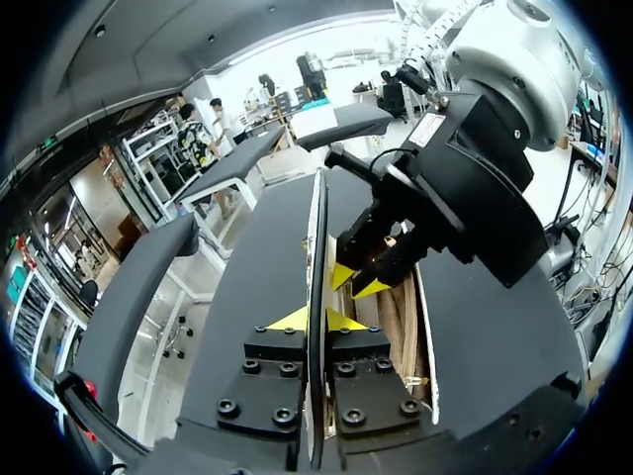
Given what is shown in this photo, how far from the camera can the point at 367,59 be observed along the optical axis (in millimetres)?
1560

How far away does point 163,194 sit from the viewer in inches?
99.37

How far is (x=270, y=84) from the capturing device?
12.089 ft

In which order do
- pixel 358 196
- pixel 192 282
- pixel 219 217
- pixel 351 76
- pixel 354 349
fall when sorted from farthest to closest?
1. pixel 351 76
2. pixel 219 217
3. pixel 192 282
4. pixel 358 196
5. pixel 354 349

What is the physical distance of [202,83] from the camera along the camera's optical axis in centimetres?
356.3

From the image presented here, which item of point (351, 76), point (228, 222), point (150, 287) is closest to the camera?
point (150, 287)

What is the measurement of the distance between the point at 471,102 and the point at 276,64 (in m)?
5.584

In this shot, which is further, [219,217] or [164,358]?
[219,217]

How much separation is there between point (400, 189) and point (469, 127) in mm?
57

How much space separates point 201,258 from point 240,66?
484.7 centimetres

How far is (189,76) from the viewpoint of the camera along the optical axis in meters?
3.276

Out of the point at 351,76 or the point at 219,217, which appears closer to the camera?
the point at 219,217

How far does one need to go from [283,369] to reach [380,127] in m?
1.515

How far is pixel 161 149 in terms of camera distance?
8.875 feet

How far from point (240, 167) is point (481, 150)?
1.488 m

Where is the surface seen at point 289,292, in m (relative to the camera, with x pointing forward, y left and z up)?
(0.394, 0.052, -0.110)

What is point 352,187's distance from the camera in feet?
2.021

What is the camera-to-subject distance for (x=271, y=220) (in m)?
0.630

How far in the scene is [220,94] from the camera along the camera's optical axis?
160.10 inches

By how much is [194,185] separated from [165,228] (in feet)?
2.429

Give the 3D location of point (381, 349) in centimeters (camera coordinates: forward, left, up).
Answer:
(7.3, -2.6, -4.6)

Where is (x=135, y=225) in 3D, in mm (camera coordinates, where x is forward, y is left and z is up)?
(2421, 2882, 168)

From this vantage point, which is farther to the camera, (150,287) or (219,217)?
(219,217)
